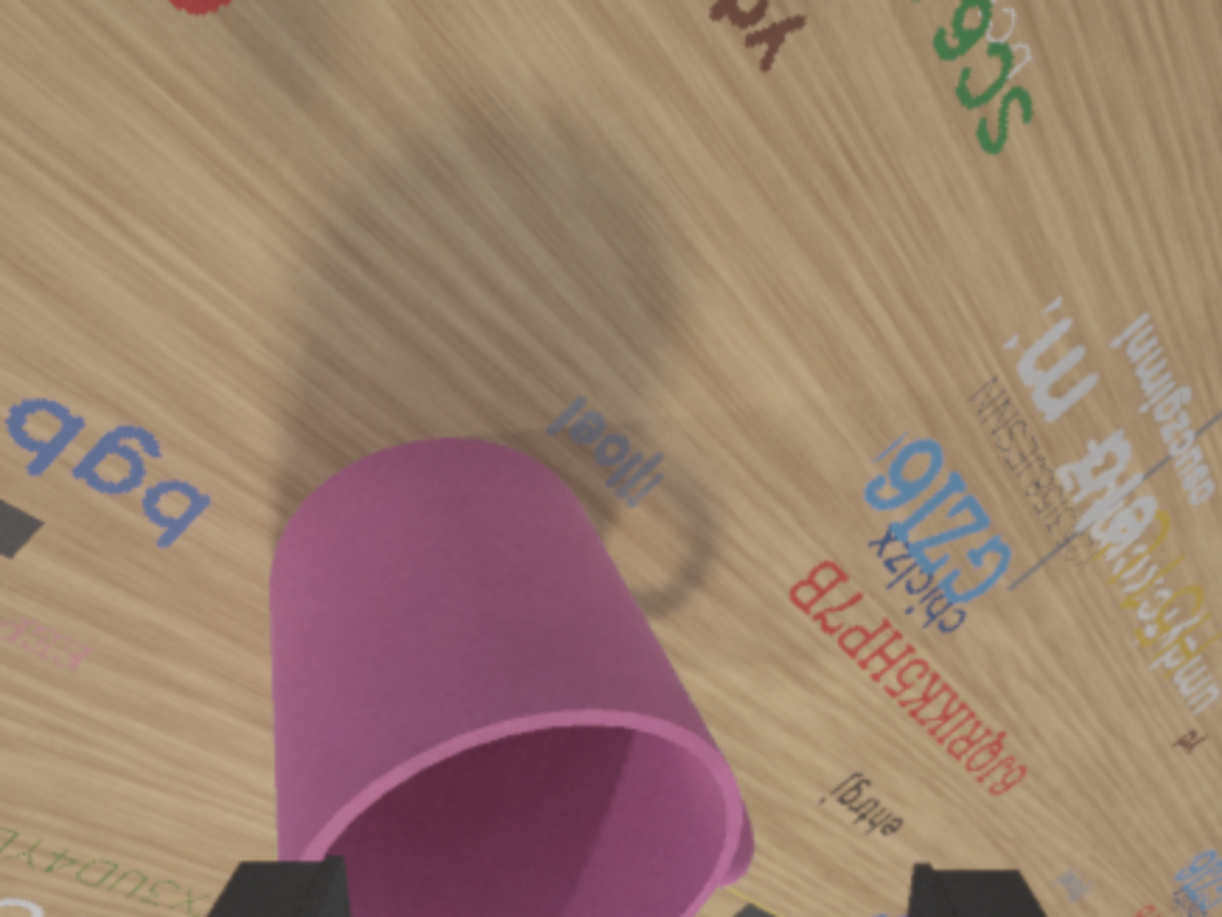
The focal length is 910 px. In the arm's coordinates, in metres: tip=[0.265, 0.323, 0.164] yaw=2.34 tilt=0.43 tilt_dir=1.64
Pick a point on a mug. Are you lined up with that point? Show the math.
Mug: pixel (452, 654)
Going straight down, the gripper lands at: (463, 482)
Error right in the image: about -0.014 m
Error up in the image: about 0.009 m, ignoring height (the point only appears below the landing spot because of the viewpoint)
Image right, in the arm's axes = (cos(yaw), sin(yaw)) = (cos(2.34), sin(2.34)) = (-0.696, 0.718)
Image up, in the arm's axes = (-sin(yaw), cos(yaw)) = (-0.718, -0.696)
Move = error right * image right + error up * image up = -0.014 * (-0.696, 0.718) + 0.009 * (-0.718, -0.696) = (0.003, -0.016) m
Target = tip + move = (0.265, 0.323) + (0.003, -0.016) = (0.268, 0.307) m
Length of the move = sqrt(0.003^2 + (-0.016)^2) = 0.016 m
Lined up (within 0.02 m)? 0.016 < 0.02, so yes
